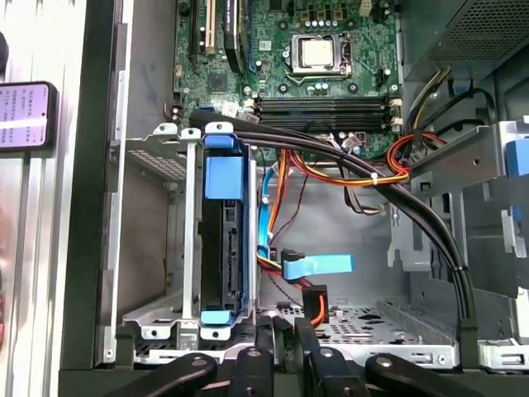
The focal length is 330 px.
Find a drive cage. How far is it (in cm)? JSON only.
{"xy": [157, 318], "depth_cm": 20.2}
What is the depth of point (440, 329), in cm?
24.8
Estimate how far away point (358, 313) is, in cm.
30.3
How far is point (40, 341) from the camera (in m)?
0.345
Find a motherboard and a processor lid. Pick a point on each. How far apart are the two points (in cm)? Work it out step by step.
Motherboard: pixel (331, 74), depth ~ 34.8 cm
Processor lid: pixel (318, 54), depth ~ 35.0 cm
Gap in the image plane ~ 2.6 cm
Depth gap = 35.0 - 34.8 = 0.2 cm
Straight-line distance = sqrt(gap in the image plane**2 + depth gap**2) = sqrt(2.6**2 + 0.2**2) = 2.6 cm
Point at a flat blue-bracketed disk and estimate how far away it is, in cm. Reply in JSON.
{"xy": [222, 241], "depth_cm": 19.8}
